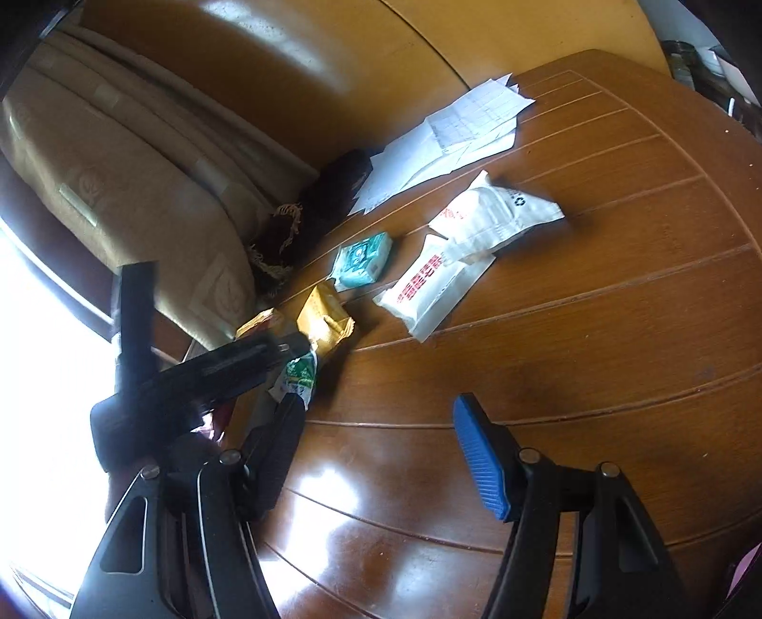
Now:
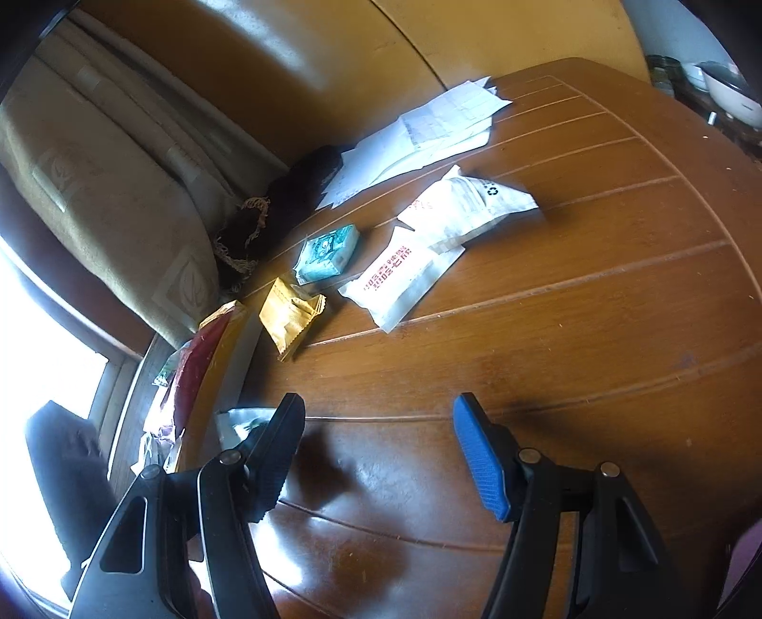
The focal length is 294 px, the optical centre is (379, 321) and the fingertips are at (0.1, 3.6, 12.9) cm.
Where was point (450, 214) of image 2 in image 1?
[479, 226]
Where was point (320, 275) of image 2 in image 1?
[355, 283]
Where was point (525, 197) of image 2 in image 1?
[551, 207]
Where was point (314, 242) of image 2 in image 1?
[348, 250]
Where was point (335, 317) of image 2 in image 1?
[370, 325]
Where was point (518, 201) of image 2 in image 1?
[544, 211]
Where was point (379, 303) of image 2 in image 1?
[413, 312]
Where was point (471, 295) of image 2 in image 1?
[501, 305]
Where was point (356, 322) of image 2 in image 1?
[391, 330]
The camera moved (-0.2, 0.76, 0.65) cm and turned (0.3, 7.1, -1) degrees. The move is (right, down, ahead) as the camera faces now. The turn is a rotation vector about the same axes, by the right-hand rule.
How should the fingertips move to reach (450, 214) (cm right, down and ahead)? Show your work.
Same point in image 1: (479, 226)
Lens distortion: small
Without the rotation = (479, 226) rotated by (-0.3, -7.1, 1) degrees = (441, 232)
Shift in y = 232 - 214 = 18 px
Pixels from centre = 232 - 321 = -89 px
Depth = (focal length × move down - pixels from centre × move ahead) / shift = (294 × 0.76 - (-89) × 0.65) / 18 = (223.44 - (-57.85)) / 18 = 281.29 / 18 = 15.6 cm
Right of the camera ≈ 4.1 cm
Down from the camera ≈ -6.1 cm
Offset = (right, down, depth) - fingertips = (4.1, -6.1, 15.6) - (0.1, 3.6, 12.9) = (4.0, -9.7, 2.7) cm
Between the fingers? no
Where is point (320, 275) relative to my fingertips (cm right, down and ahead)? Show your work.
Same point in image 1: (355, 283)
Lens distortion: small
Without the rotation = (355, 283) rotated by (-0.3, -7.1, 1) degrees = (318, 283)
Shift in y = 283 - 275 = 8 px, too small to triangulate
Estimated depth ≈ 27.5 cm
Right of the camera = (x - centre x) × depth / focal length = (320 - 379) × 27.5 / 294 = -5.5 cm
Down from the camera = (y - centre y) × depth / focal length = (275 - 321) × 27.5 / 294 = -4.3 cm
Offset = (right, down, depth) - fingertips = (-5.5, -4.3, 27.5) - (0.1, 3.6, 12.9) = (-5.6, -7.9, 14.6) cm
Between the fingers? no
